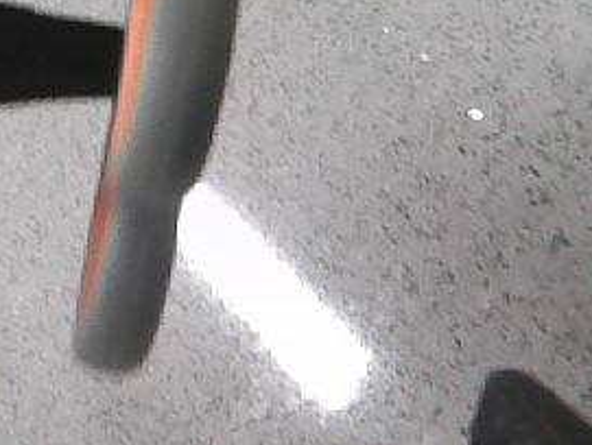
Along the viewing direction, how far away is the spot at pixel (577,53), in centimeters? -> 40.7 cm.
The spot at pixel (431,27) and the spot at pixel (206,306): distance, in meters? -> 0.158 m.
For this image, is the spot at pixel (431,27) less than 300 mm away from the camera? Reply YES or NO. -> NO.
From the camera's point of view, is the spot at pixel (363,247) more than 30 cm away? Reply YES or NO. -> YES.
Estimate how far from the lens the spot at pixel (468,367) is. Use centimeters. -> 37.7 cm.
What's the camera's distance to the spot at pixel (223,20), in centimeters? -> 13.6 cm.
